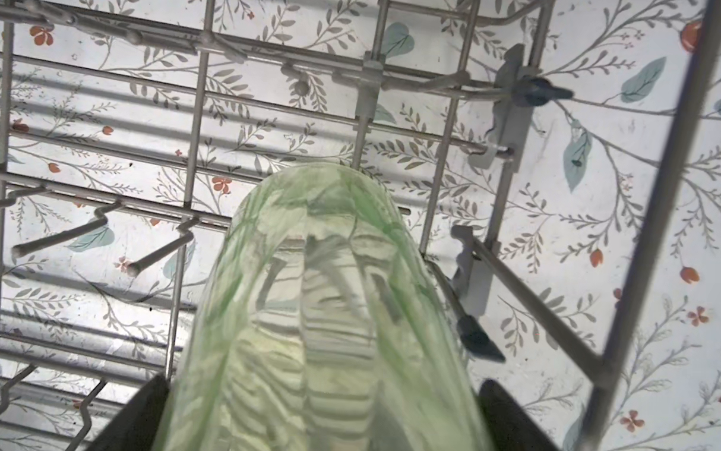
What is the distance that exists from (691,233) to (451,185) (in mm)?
146

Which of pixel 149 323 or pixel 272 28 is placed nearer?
pixel 272 28

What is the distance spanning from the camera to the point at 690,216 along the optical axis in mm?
259

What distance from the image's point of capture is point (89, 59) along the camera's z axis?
0.733 ft

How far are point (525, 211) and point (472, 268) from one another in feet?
0.32

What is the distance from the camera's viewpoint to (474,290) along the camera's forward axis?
0.18 meters

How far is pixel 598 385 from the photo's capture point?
104 mm

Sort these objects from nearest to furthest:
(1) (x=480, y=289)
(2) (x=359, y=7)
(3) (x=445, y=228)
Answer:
(1) (x=480, y=289)
(2) (x=359, y=7)
(3) (x=445, y=228)

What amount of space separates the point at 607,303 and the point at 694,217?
0.07 meters

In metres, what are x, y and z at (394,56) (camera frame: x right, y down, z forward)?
(0.019, -0.094, 0.229)

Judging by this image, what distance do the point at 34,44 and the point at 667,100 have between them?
38.2 cm

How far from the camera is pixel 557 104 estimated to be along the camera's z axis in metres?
0.24

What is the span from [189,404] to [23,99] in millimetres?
260

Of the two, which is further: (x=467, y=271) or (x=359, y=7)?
(x=359, y=7)

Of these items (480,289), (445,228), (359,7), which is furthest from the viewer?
(445,228)

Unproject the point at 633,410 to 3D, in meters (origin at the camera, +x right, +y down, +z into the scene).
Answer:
(0.174, 0.108, 0.287)

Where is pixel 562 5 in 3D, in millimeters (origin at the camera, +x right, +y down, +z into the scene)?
(115, -119, 227)

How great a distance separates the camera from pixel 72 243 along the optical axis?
0.25 metres

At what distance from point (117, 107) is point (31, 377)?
0.620 ft

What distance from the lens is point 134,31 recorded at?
21.6cm

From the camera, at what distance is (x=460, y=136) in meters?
0.24

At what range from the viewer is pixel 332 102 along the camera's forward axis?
0.769 feet

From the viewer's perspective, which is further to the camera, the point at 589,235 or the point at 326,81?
the point at 589,235
